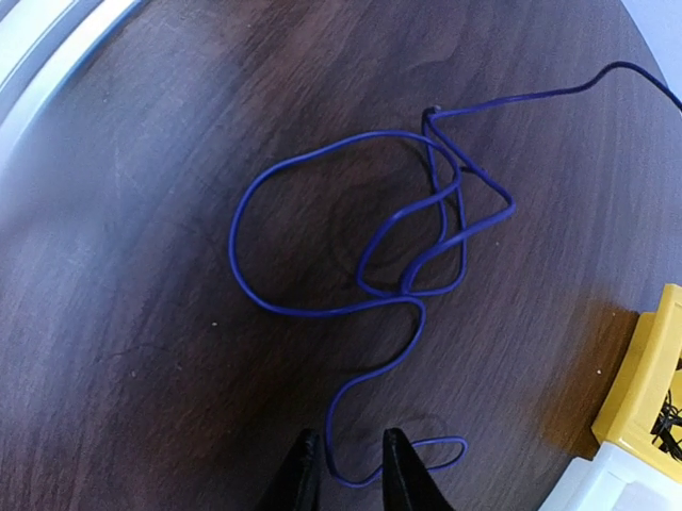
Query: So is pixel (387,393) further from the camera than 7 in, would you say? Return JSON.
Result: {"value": false}
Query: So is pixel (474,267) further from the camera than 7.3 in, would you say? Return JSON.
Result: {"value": false}
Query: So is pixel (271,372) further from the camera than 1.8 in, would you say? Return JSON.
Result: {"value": true}
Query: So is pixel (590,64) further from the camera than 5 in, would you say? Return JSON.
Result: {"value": true}
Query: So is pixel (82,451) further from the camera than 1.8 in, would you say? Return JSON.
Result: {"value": true}
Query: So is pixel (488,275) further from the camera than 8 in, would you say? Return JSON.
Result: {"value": false}
